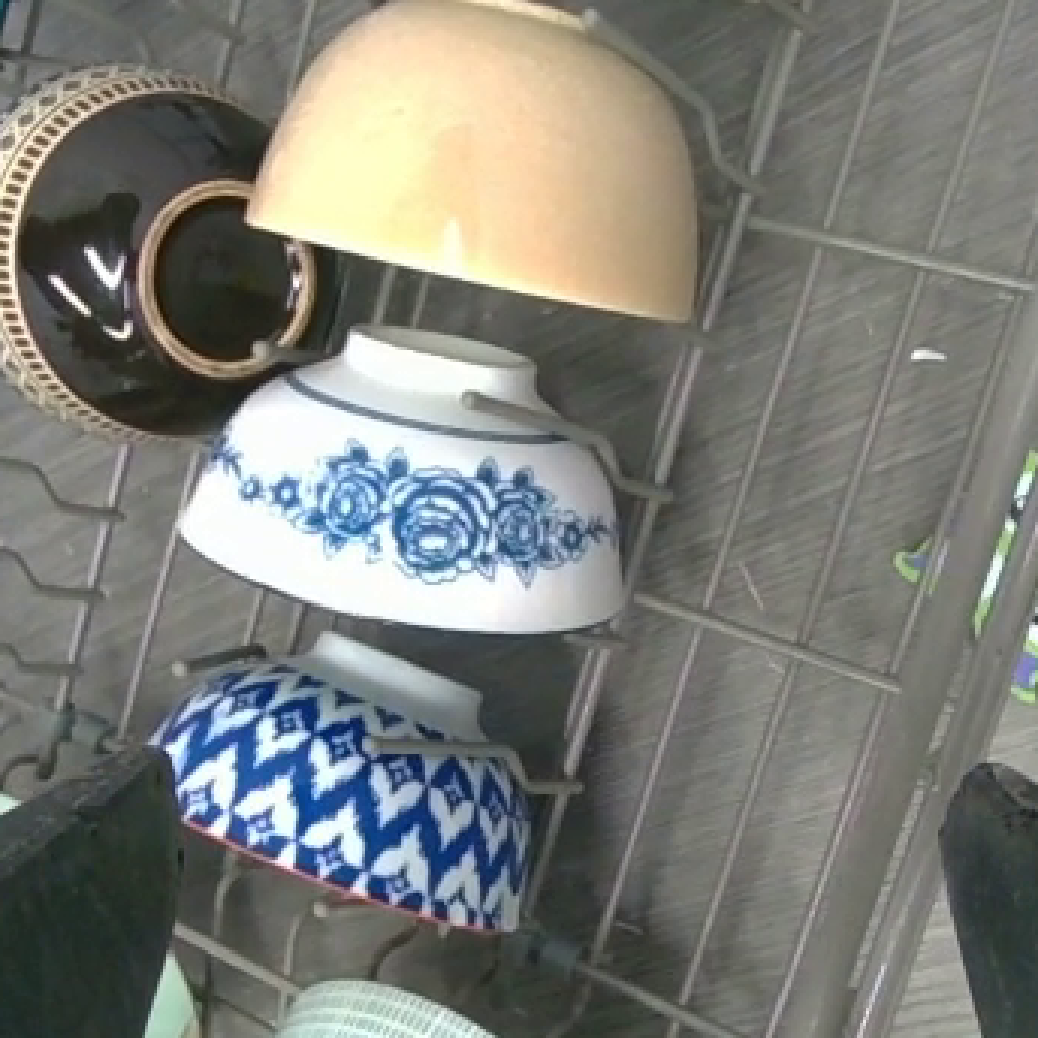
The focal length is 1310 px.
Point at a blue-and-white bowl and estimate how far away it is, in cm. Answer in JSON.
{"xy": [399, 828], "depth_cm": 31.7}
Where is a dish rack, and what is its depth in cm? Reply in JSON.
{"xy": [755, 933], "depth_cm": 39.5}
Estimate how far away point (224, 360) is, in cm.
36.9
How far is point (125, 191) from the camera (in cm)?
34.5
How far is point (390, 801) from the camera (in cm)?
31.8
